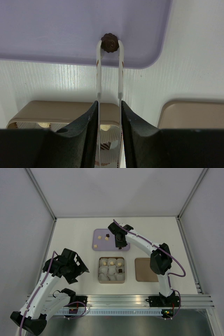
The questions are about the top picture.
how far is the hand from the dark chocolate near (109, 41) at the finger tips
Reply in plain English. Estimated at 98 millimeters.
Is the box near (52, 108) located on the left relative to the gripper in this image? yes
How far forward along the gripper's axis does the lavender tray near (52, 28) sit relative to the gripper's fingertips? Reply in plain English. Something like 118 millimeters.
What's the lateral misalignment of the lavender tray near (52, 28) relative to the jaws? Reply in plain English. Looks like 86 millimeters to the left.
